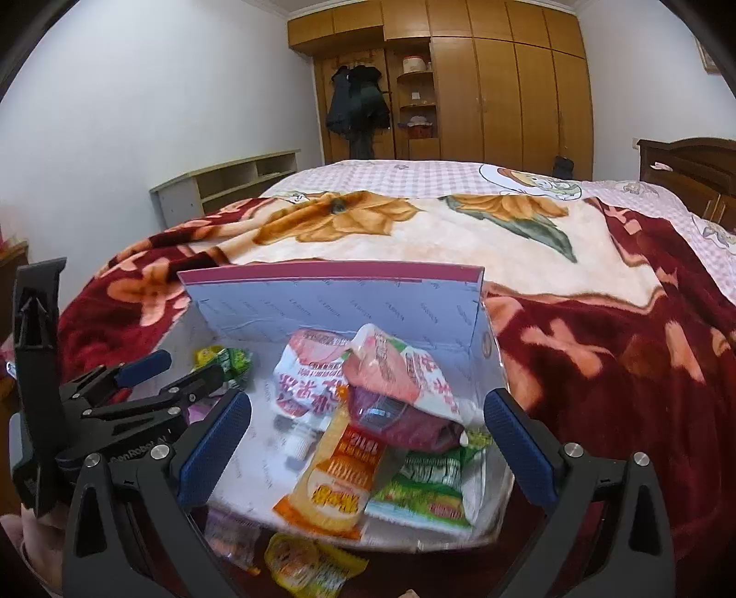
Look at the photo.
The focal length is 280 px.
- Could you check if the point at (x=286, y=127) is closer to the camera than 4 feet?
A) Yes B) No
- B
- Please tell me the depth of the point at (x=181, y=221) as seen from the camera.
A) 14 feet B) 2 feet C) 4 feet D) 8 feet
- C
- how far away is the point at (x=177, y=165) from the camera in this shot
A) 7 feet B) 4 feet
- B
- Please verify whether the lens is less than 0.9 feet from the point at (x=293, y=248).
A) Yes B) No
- B
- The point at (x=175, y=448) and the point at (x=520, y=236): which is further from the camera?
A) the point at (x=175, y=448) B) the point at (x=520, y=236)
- B
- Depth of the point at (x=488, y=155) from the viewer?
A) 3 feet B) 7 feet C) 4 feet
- B
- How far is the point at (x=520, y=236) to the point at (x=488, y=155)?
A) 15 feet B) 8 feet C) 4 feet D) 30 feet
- B
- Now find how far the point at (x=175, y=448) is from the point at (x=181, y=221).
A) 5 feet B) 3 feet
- A
